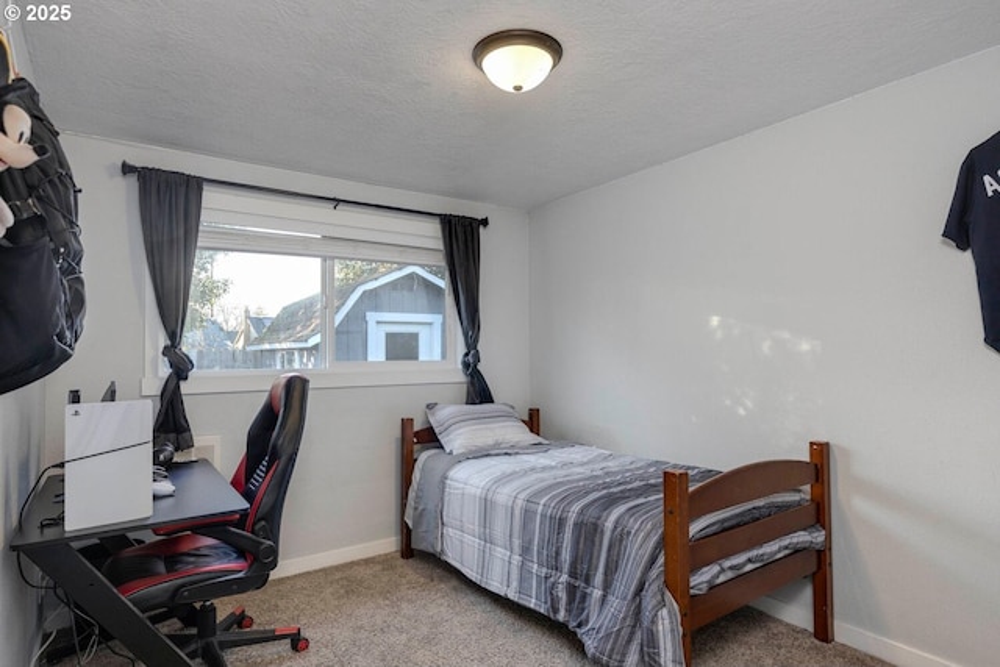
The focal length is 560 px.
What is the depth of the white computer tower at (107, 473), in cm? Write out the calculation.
Endpoints: (107, 402), (107, 525)
True size: about 36.0 cm
Size in the image = 525 - 402 = 123 px
Distance from the camera = focal length * true size / size in the image = 560 * 36.0 / 123 = 163.9 cm
